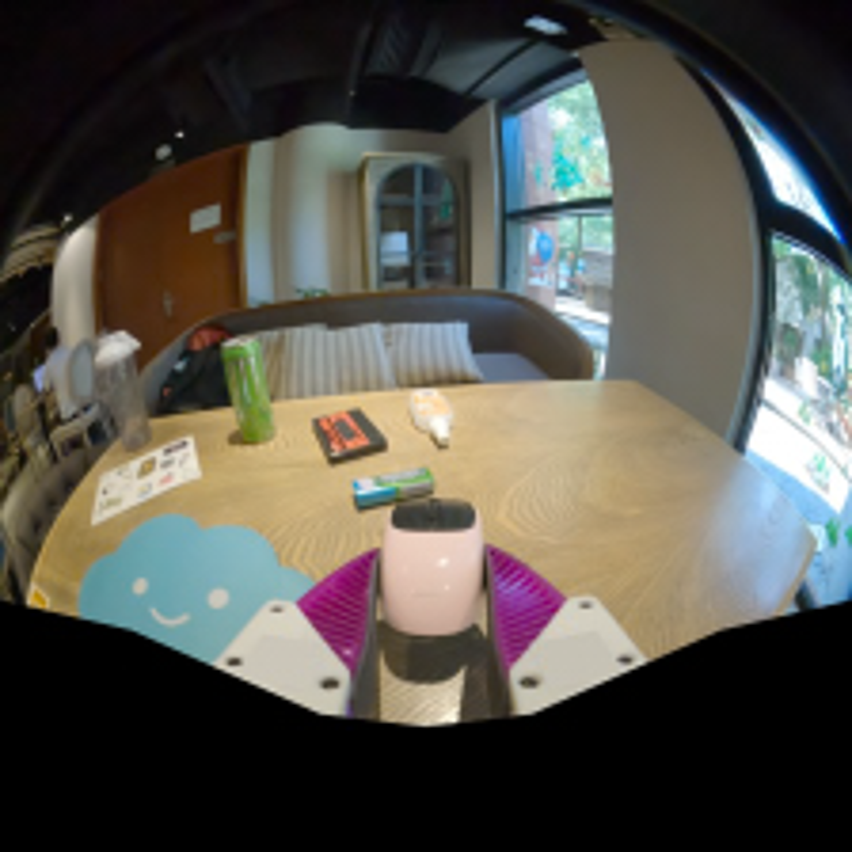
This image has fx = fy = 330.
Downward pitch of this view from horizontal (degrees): 28
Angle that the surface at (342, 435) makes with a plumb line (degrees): 90
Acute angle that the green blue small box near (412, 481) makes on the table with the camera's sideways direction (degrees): 20
